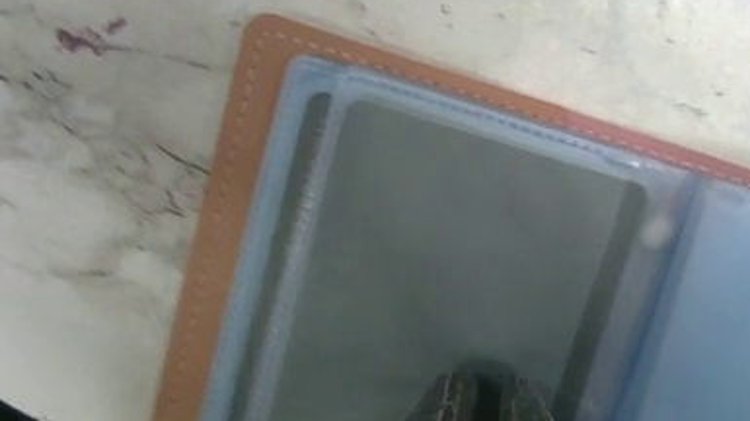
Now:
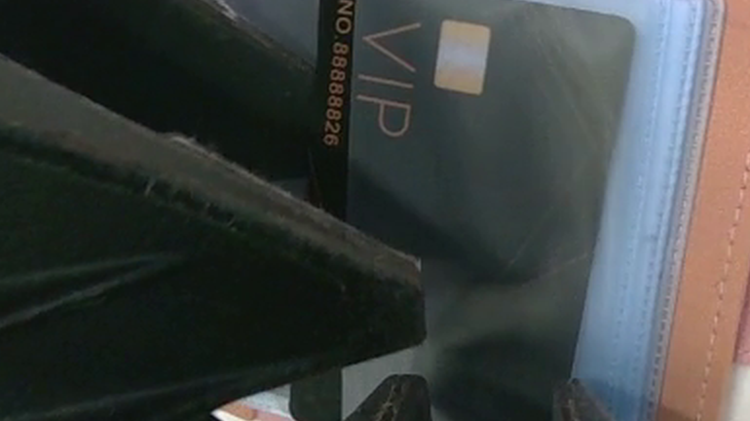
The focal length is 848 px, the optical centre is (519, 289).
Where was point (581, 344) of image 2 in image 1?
out of view
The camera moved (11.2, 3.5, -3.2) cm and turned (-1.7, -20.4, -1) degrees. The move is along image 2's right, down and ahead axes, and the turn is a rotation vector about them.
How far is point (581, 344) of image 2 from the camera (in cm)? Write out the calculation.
In image 1: out of view, so can't triangulate
Depth by eye ≈ 14.5 cm
